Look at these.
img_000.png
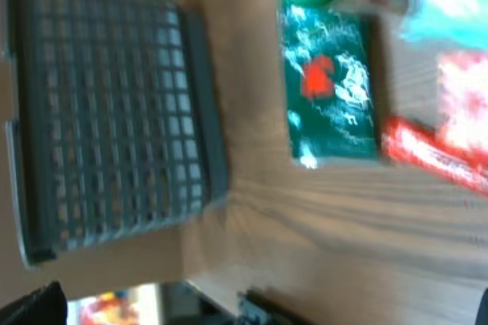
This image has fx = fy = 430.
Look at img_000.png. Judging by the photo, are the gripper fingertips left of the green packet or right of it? left
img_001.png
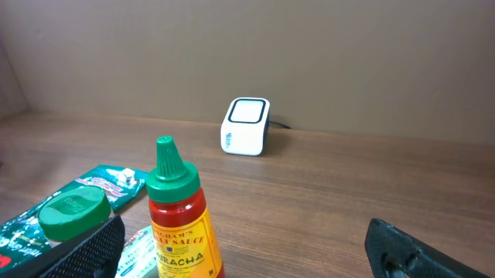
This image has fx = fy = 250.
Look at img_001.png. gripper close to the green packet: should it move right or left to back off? right
